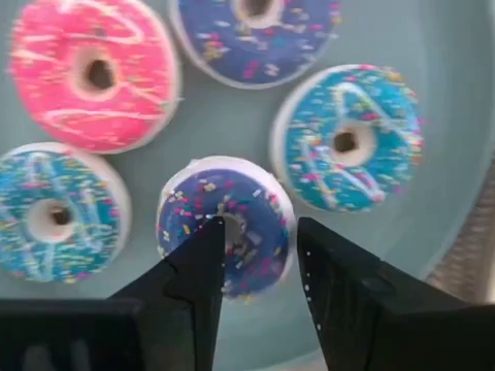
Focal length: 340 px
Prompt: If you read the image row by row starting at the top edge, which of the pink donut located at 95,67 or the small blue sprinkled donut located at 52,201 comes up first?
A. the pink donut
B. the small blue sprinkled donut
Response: A

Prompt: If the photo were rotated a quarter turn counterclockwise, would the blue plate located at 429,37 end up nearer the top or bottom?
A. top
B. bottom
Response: A

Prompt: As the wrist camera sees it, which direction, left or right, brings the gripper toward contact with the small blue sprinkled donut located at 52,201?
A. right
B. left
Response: B

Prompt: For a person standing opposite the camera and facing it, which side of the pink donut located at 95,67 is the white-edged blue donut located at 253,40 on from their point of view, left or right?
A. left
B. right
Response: A

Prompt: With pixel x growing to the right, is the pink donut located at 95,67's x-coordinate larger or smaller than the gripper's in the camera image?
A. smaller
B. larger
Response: A

